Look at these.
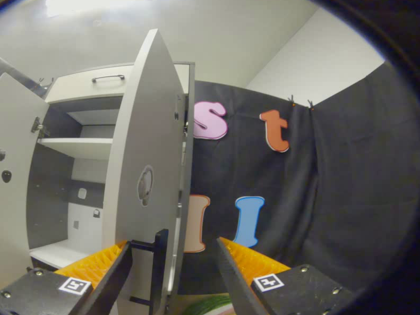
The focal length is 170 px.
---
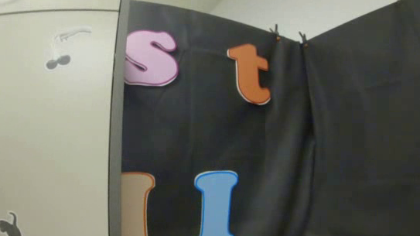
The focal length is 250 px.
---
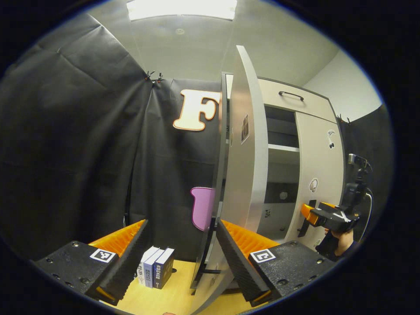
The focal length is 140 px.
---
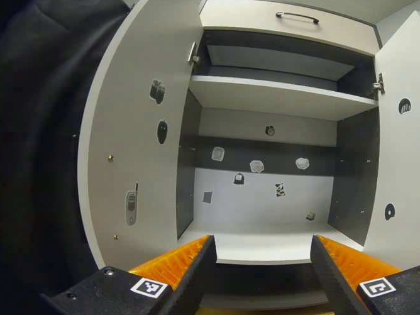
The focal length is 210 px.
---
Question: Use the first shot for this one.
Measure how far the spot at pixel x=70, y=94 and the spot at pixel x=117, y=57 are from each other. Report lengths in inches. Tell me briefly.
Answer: Close to 59.7 inches.

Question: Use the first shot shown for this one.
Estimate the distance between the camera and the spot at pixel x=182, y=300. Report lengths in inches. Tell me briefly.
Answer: 25.9 inches from the camera.

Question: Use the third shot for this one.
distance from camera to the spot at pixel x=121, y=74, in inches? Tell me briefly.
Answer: 15.1 inches, roughly.

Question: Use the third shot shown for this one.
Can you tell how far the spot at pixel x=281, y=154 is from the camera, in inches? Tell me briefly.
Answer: Around 19.3 inches.

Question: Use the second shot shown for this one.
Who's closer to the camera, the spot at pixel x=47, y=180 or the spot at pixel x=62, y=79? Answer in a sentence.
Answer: That would be the spot at pixel x=47, y=180.

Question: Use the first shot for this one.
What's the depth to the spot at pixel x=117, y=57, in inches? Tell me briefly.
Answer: 53.7 inches, roughly.

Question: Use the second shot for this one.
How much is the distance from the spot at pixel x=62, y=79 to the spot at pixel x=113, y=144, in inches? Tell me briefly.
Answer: roughly 5.1 inches

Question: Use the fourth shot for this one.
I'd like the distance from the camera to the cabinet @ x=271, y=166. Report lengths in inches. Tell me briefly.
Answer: 25.1 inches, roughly.

